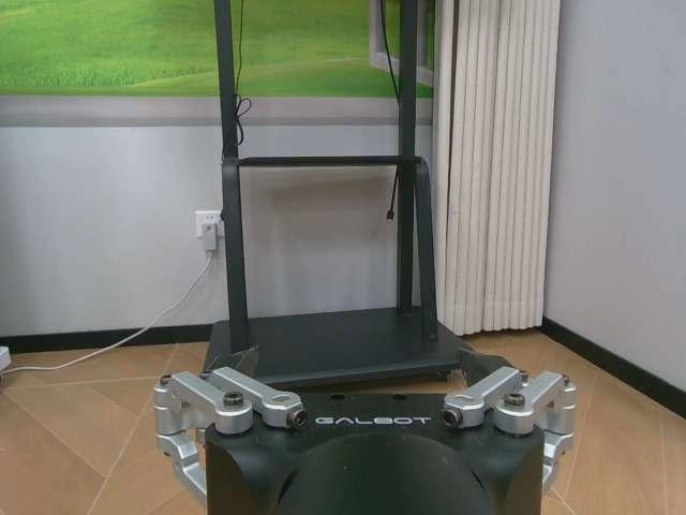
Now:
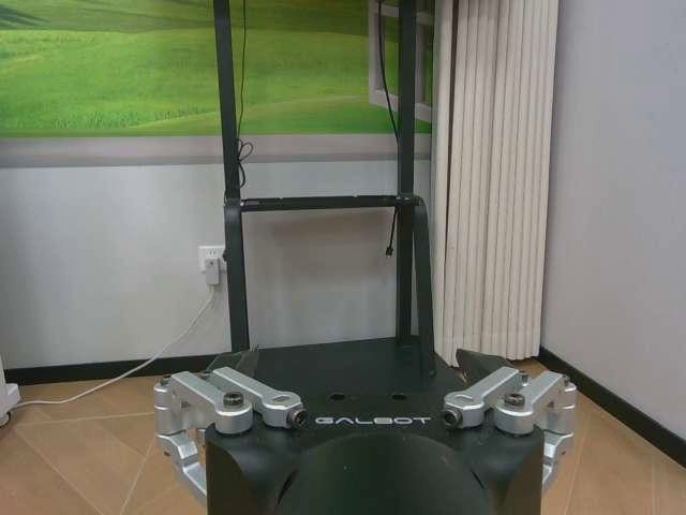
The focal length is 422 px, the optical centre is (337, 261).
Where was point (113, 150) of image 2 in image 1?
[107, 110]
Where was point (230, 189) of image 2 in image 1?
[228, 146]
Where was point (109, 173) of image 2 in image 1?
[104, 133]
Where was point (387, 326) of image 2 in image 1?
[388, 293]
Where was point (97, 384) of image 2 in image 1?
[89, 352]
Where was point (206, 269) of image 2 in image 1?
[203, 235]
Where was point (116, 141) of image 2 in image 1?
[111, 100]
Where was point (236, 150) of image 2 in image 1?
[234, 106]
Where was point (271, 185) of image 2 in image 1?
[270, 148]
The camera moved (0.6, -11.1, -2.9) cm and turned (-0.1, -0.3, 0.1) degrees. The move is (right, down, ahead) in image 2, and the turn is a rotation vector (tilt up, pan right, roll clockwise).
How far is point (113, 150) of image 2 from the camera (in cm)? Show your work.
Match in image 1: (107, 110)
Lens distortion: small
With the camera's turn undone = (107, 110) rotated by (0.1, 0.3, -0.1) degrees = (109, 110)
Parallax in y = 110 - 150 = -40 px
Pixels from centre = 110 - 261 = -151 px
Depth = (focal length · move down - pixels from centre · move ahead) / parallax = (422 · (-11.1) - (-151) · (-2.9)) / (-40) = (-4684.2 - 437.9) / (-40) = -5122.1 / (-40) = 128.1 cm
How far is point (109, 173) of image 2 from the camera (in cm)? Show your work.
Match in image 1: (104, 133)
Lens distortion: small
With the camera's turn undone = (104, 133) rotated by (0.1, 0.3, -0.1) degrees = (107, 133)
Parallax in y = 133 - 173 = -40 px
Pixels from centre = 133 - 261 = -128 px
Depth = (focal length · move down - pixels from centre · move ahead) / parallax = (422 · (-11.1) - (-128) · (-2.9)) / (-40) = (-4684.2 - 371.2) / (-40) = -5055.4 / (-40) = 126.4 cm
